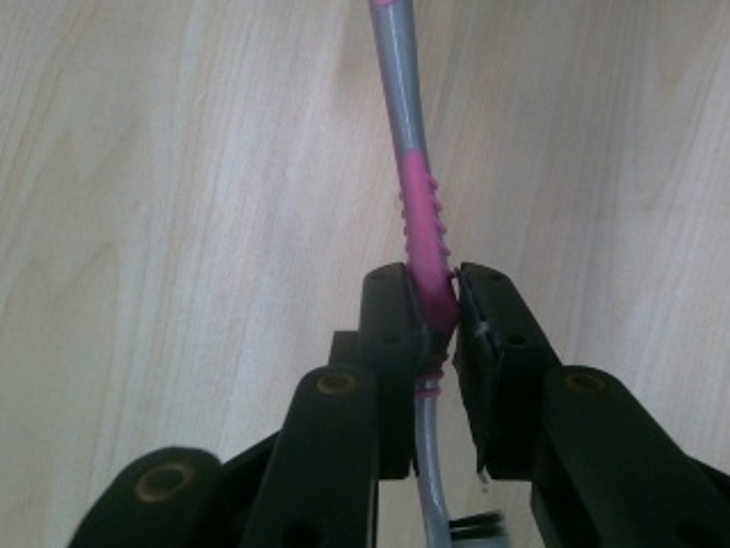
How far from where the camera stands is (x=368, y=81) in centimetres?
16.3

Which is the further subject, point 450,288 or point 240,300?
point 240,300

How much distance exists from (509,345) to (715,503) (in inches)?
1.25

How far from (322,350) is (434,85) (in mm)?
95

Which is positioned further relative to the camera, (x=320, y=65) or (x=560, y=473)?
(x=320, y=65)

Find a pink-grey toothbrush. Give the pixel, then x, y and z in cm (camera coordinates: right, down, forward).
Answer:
(411, 172), at (0.9, -1.9, 9.4)

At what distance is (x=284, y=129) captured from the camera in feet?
0.533

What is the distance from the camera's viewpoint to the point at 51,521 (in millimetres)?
158

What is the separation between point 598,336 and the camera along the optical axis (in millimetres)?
163

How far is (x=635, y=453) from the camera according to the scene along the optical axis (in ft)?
0.188

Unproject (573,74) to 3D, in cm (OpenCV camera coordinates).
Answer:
(7.1, -6.8, 16.5)

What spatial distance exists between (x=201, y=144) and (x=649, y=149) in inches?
5.89

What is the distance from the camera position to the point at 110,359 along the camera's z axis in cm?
15.9

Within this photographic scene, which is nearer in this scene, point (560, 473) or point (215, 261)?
point (560, 473)

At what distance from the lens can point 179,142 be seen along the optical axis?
0.161 meters

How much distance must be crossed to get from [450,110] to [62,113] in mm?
125

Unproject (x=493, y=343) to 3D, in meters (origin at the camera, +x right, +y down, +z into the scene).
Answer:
(0.020, 0.011, 0.078)

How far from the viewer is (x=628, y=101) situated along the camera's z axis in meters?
0.165
